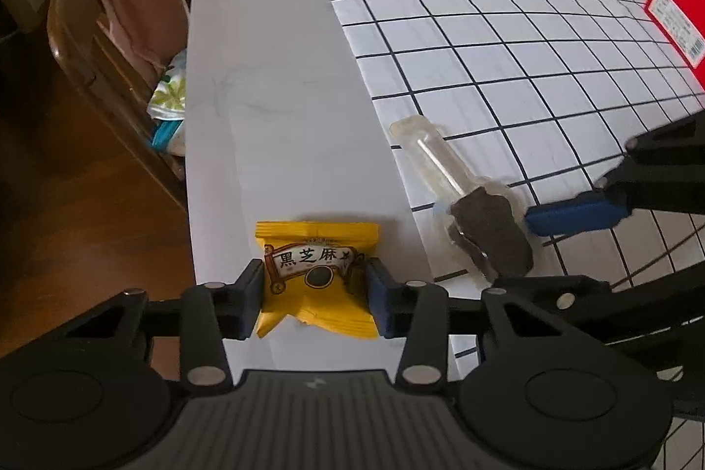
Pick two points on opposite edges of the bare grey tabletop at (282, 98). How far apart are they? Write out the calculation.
Physical size ≈ 12.1 cm
Edges: (185, 131), (360, 73)
Size in the image = √((360 − 185)² + (131 − 73)²) = 184 px
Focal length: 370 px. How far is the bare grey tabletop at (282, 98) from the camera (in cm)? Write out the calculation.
Depth = focal length × physical size / size in the image = 370 × 12.1 / 184 = 24.3 cm
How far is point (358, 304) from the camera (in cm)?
13.6
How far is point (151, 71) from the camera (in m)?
0.54
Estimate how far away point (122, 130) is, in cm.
41.2
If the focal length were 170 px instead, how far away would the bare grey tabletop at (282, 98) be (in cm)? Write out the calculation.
Depth = focal length × physical size / size in the image = 170 × 12.1 / 184 = 11.2 cm
